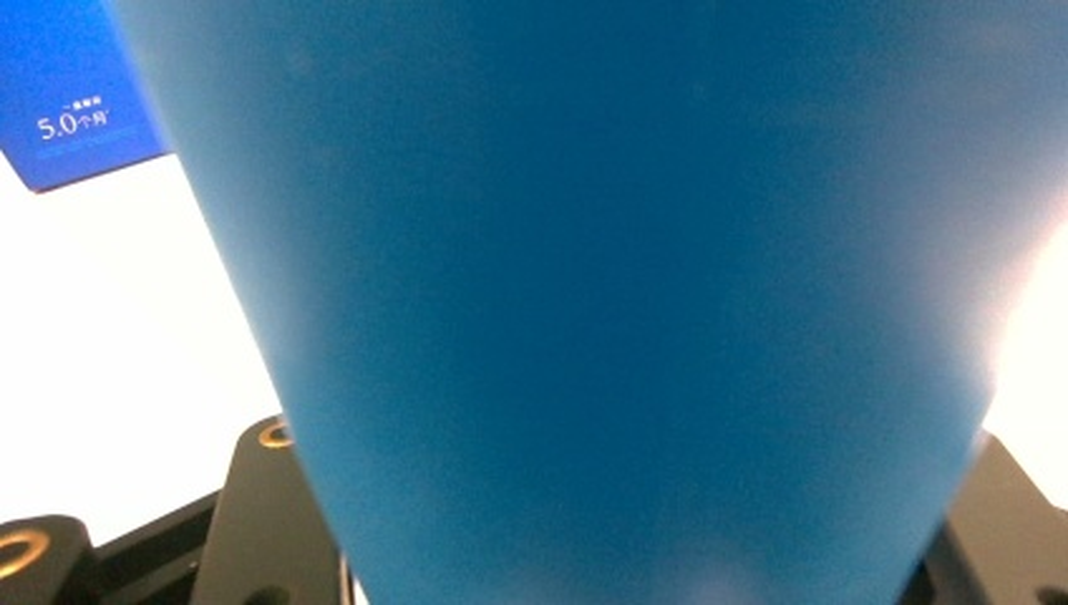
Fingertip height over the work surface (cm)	5
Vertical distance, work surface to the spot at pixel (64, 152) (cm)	2
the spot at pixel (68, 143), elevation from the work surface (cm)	2
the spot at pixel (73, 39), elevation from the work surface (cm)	7
